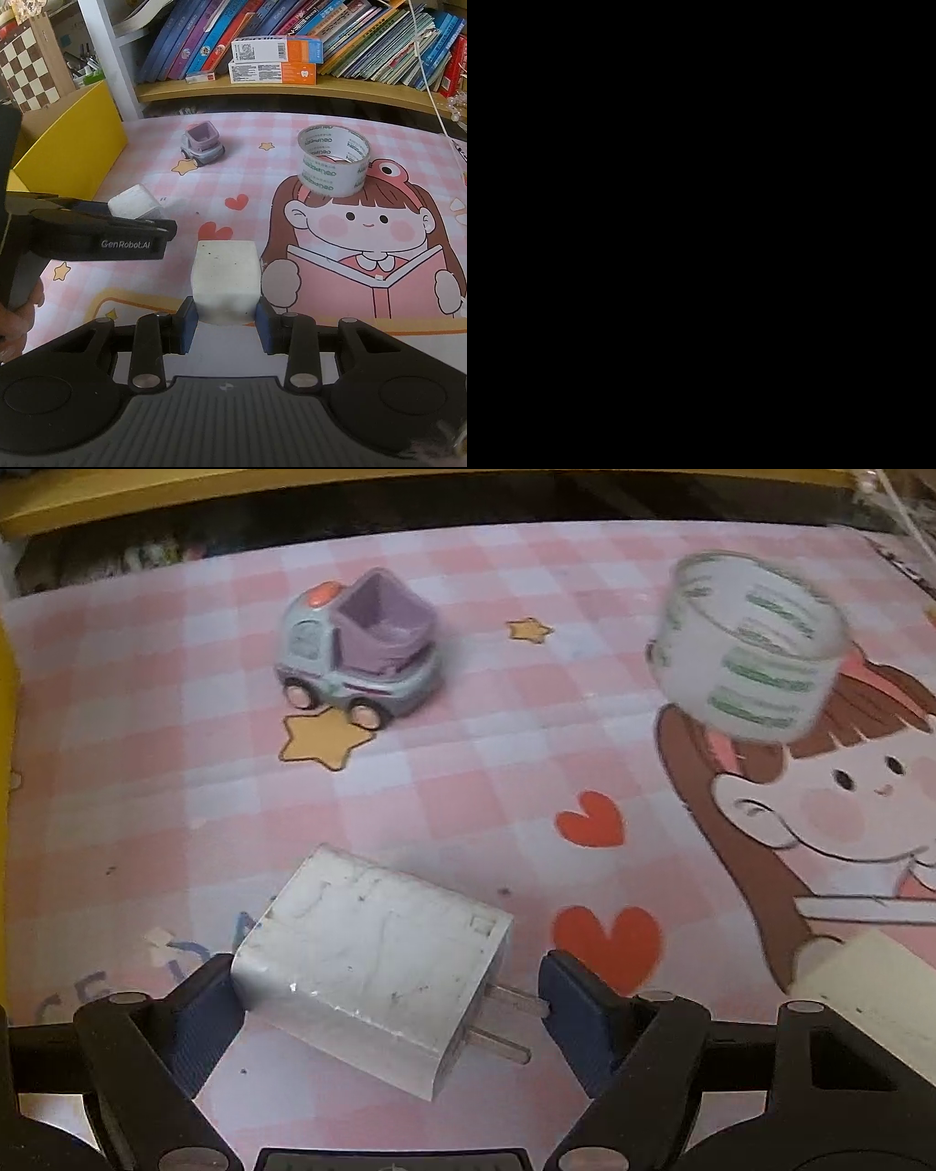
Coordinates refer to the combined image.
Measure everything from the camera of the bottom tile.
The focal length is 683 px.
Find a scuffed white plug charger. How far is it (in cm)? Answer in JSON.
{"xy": [367, 974], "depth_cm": 13.3}
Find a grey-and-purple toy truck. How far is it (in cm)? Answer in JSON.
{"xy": [357, 662], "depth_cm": 24.0}
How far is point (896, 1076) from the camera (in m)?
0.064
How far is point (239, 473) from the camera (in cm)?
33.8
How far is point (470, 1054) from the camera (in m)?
0.172
